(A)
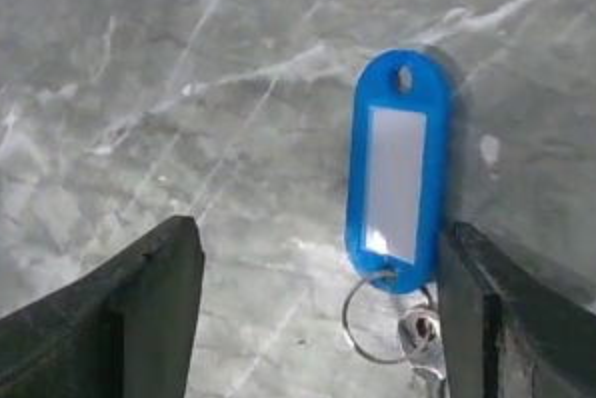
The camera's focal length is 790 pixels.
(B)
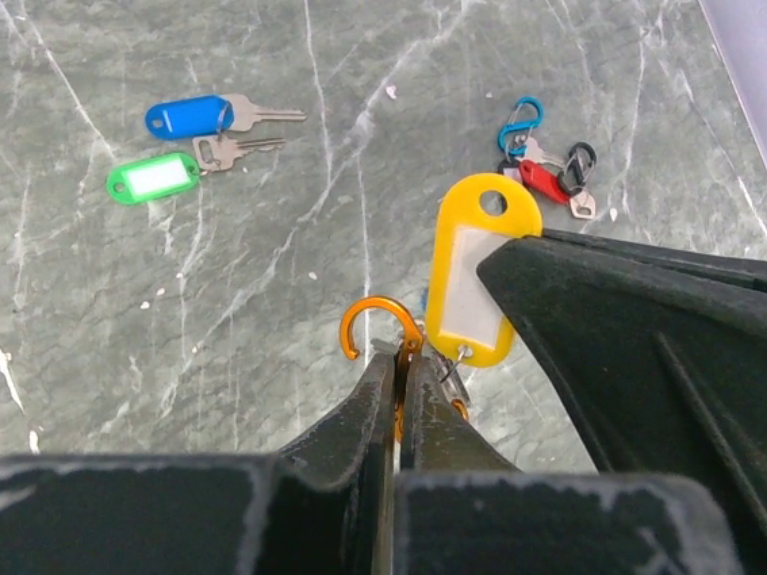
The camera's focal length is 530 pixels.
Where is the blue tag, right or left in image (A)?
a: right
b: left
a
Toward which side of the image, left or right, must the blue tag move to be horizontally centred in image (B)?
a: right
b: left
a
